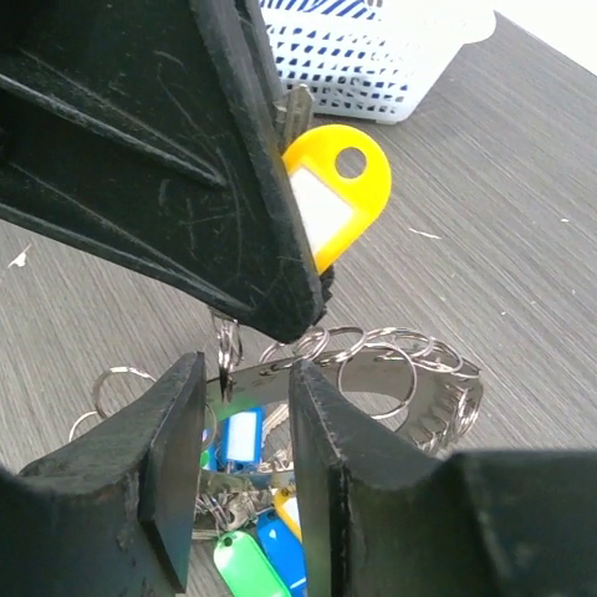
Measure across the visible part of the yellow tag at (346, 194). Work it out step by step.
Physical size: about 2.3 cm
Edge pixels: (325, 124), (359, 237)
Apparent size = sqrt((359 - 325)^2 + (237 - 124)^2) = 118 px
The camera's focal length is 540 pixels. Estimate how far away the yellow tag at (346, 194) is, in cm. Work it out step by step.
Depth = focal length * physical size / apparent size = 540 * 2.3 / 118 = 10.5 cm
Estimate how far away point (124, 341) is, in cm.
33.2
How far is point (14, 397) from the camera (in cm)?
30.4
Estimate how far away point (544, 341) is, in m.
0.357
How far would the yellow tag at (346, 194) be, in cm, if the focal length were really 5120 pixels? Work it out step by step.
Depth = focal length * physical size / apparent size = 5120 * 2.3 / 118 = 99.8 cm
